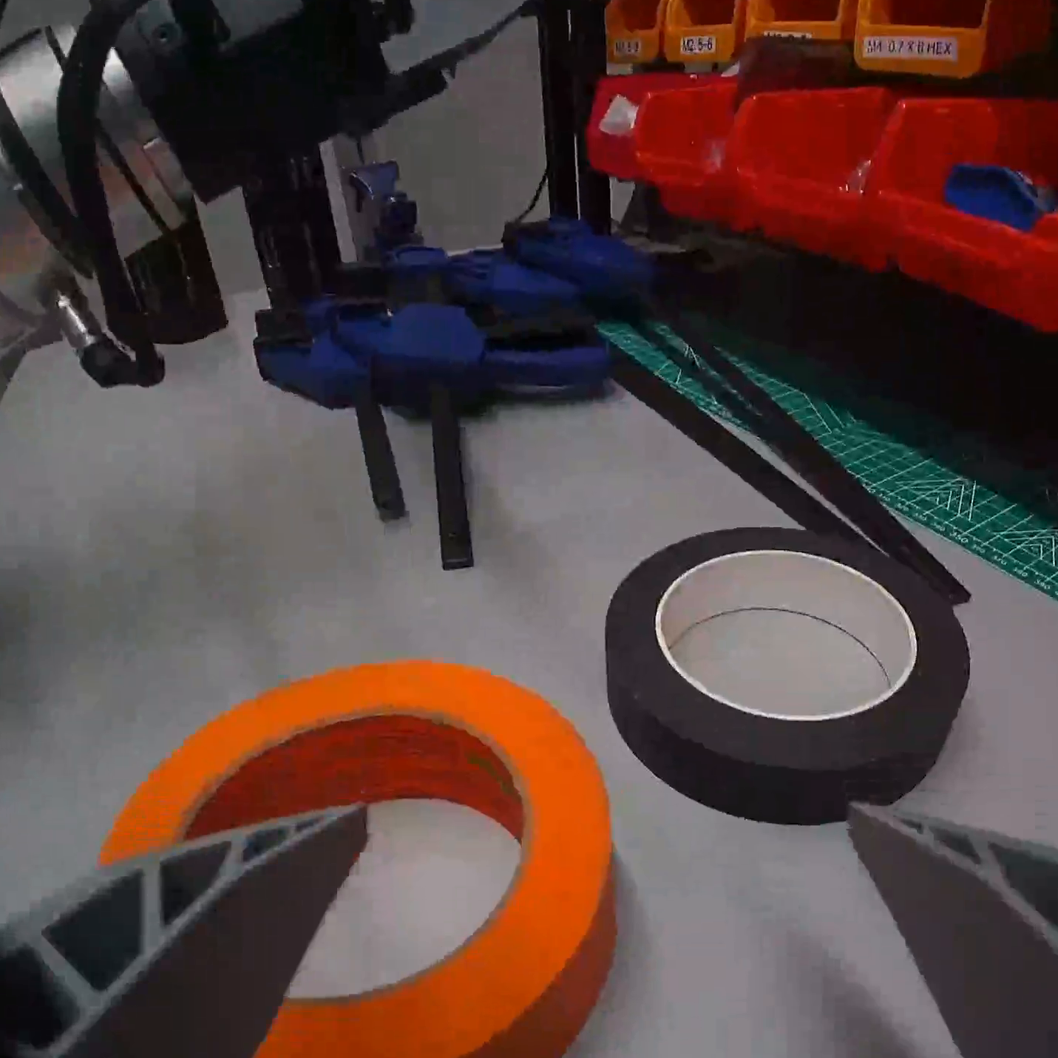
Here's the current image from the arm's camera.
1. how wide would u say the black tape roll is
4 inches
2. What's the range from the camera to the black tape roll?
7 inches
